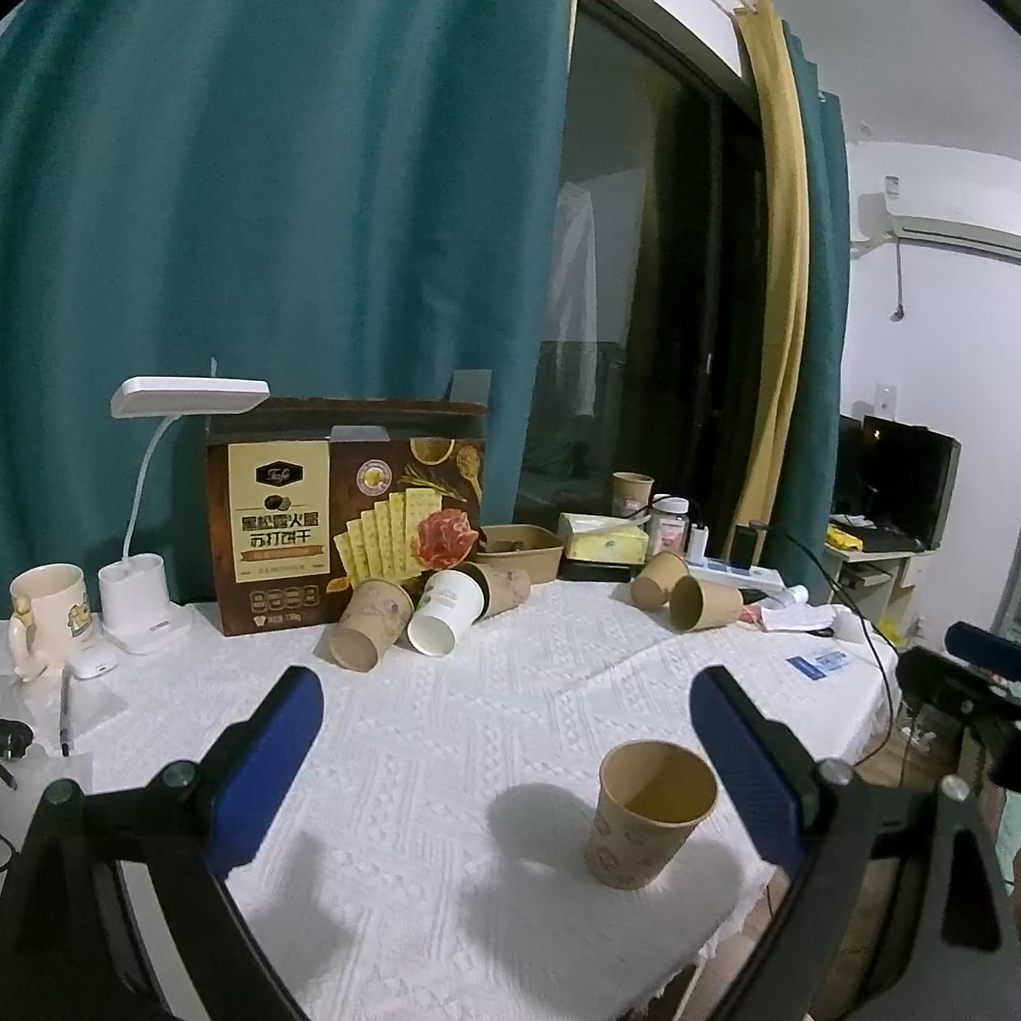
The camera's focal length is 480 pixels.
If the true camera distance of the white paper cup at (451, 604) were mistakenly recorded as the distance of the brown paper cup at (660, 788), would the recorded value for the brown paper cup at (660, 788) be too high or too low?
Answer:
too high
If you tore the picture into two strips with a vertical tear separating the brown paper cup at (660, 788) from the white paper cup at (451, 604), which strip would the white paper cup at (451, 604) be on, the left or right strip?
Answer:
left
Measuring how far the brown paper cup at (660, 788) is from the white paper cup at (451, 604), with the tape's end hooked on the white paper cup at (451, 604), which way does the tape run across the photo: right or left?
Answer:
right
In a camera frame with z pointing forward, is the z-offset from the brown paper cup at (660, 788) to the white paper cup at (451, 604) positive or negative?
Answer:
positive
